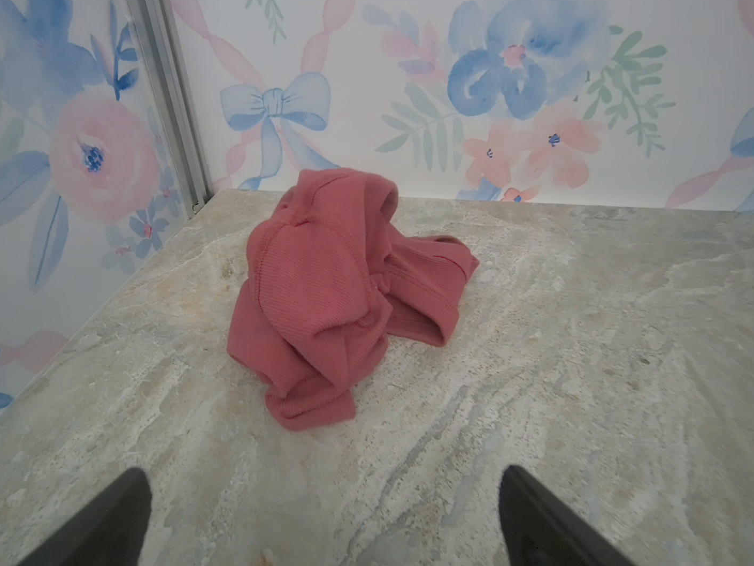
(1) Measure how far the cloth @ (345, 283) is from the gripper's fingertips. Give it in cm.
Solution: The distance separating the cloth @ (345, 283) from the fingertips is 11.3 cm.
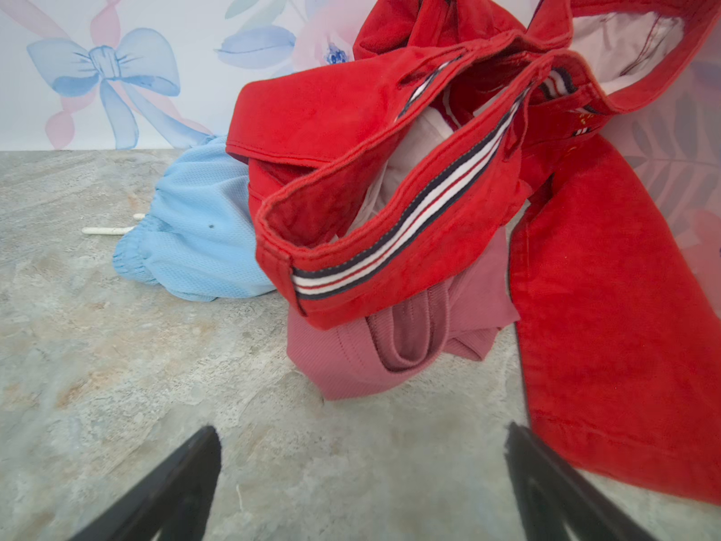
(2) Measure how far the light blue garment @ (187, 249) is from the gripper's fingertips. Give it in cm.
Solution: The distance separating the light blue garment @ (187, 249) from the fingertips is 17.2 cm.
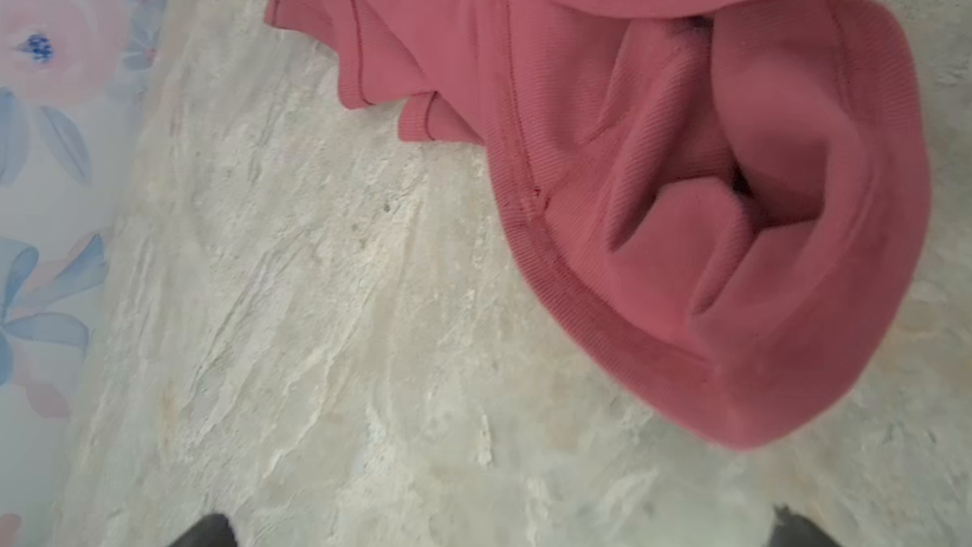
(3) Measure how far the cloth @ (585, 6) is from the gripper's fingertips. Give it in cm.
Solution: The distance separating the cloth @ (585, 6) from the fingertips is 19.3 cm.
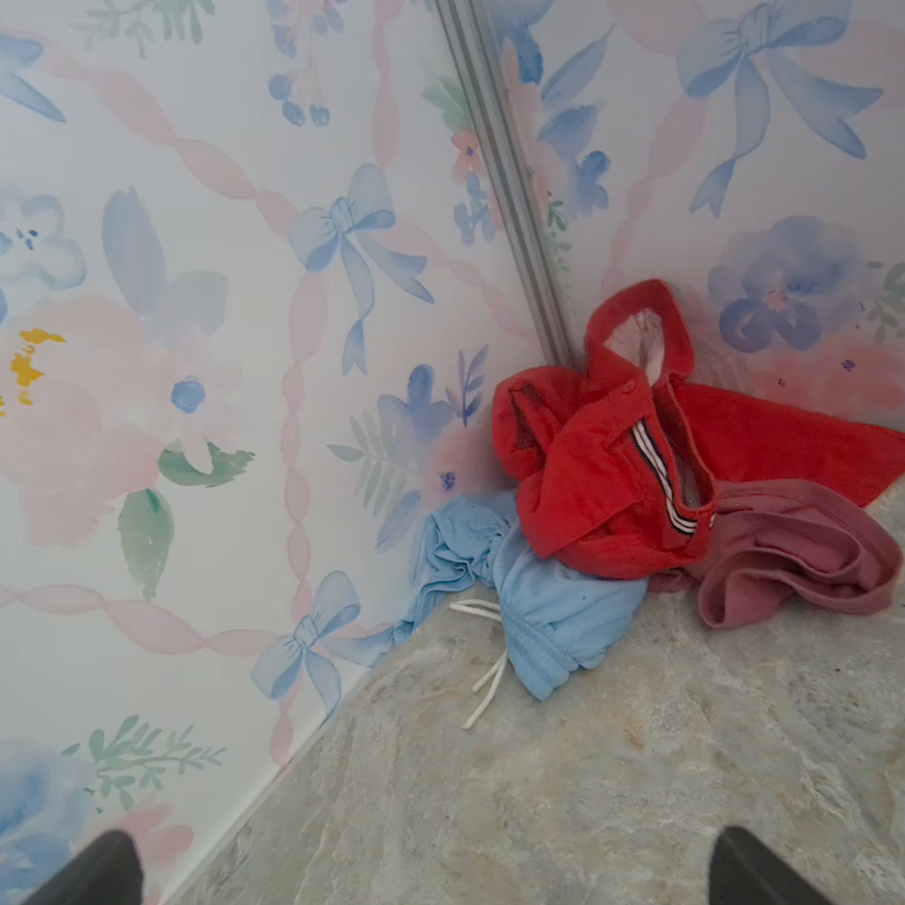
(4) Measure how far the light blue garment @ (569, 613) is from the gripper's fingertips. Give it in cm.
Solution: The distance separating the light blue garment @ (569, 613) from the fingertips is 44.7 cm.
